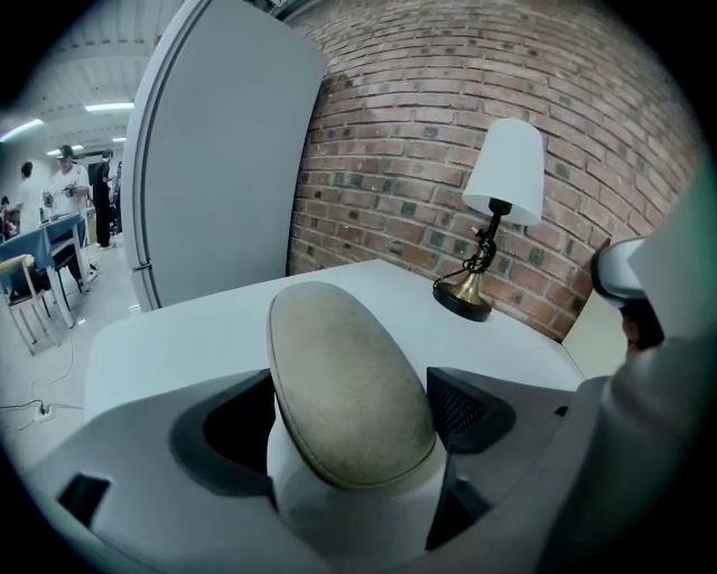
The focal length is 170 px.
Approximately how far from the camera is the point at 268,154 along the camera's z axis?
42.9cm

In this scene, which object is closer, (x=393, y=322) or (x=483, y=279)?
(x=393, y=322)

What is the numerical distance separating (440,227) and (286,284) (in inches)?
15.96

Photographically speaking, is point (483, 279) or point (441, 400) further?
point (483, 279)

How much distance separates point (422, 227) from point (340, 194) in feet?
1.026

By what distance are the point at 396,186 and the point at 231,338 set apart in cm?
52.1

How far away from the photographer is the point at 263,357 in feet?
0.434

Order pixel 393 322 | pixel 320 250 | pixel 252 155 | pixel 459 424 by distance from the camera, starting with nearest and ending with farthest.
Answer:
pixel 459 424, pixel 393 322, pixel 252 155, pixel 320 250

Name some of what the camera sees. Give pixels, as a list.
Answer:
- white shade (511, 167)
- case (342, 377)

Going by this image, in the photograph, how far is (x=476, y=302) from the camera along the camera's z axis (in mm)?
304

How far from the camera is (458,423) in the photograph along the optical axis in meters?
0.066

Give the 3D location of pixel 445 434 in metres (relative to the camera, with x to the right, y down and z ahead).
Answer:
(0.052, 0.088, 0.075)

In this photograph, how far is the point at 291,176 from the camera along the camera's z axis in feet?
1.767

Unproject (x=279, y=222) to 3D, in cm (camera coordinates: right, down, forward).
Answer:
(-29.2, -24.4, 58.9)

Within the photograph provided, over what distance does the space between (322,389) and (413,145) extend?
0.580 meters

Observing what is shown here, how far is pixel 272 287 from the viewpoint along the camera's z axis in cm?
23.1

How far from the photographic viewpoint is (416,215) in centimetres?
44.4

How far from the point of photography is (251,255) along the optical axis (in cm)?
54.9
